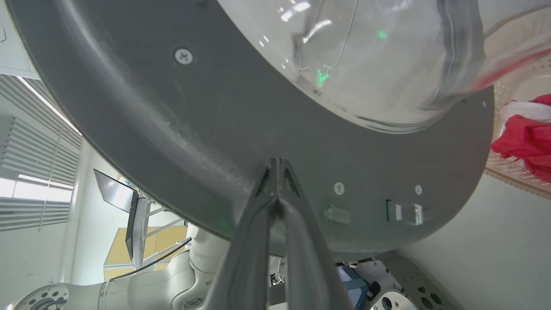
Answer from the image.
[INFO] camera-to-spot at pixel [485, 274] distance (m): 0.42
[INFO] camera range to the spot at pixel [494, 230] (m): 0.42
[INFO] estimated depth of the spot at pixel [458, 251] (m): 0.47
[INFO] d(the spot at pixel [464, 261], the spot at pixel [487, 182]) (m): 0.18
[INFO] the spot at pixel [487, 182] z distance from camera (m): 0.44
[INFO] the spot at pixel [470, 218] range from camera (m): 0.46
